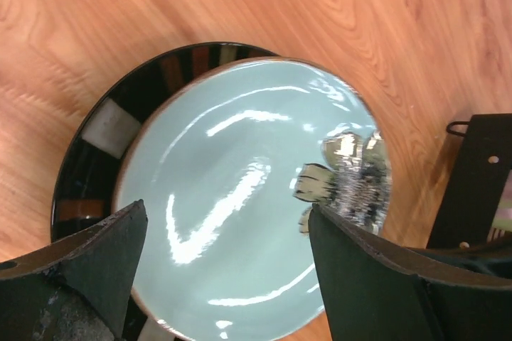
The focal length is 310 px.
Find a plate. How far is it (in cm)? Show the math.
Location: (261, 142)
Edge pixels: (158, 322), (334, 75)
Apparent size = √((334 - 158)² + (322 - 75)²) = 303 px
Physical size ≈ 18.9 cm
Depth = focal length × physical size / apparent size = 310 × 18.9 / 303 = 19.3 cm
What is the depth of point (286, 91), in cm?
18.7
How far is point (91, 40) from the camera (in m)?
0.176
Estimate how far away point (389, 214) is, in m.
0.339
